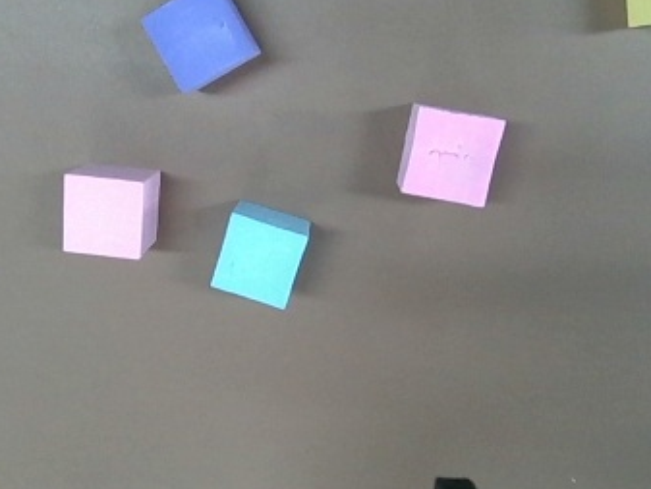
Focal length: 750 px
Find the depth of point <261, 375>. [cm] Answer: Roughly 64.3 cm.
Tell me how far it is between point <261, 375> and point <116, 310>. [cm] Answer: Roughly 13.7 cm.
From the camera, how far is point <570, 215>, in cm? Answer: Roughly 61.0 cm.
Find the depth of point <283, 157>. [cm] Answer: Roughly 60.1 cm.
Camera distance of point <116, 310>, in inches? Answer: Roughly 24.8 in.
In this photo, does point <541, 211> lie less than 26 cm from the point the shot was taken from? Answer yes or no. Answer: No.
